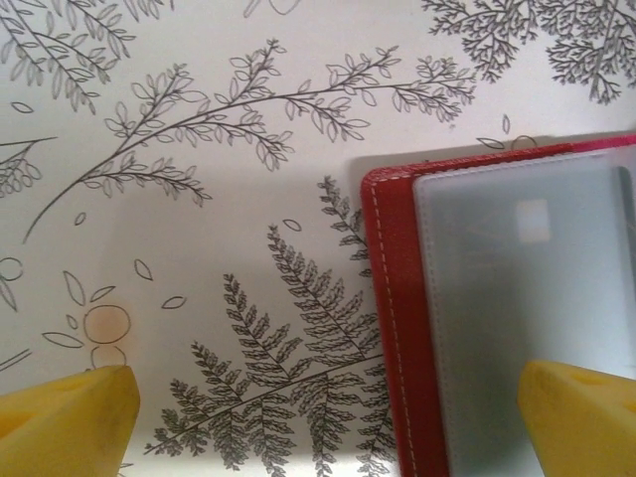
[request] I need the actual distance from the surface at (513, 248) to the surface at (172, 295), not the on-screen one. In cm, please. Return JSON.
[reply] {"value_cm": 9.2}
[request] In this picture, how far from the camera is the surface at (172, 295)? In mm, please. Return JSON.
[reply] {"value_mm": 106}
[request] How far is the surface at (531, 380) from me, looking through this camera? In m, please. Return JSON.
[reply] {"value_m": 0.089}
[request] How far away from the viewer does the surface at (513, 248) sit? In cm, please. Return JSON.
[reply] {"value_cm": 10.0}
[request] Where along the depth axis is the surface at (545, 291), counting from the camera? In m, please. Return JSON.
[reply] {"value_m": 0.101}
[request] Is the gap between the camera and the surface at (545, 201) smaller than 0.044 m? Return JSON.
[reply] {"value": false}
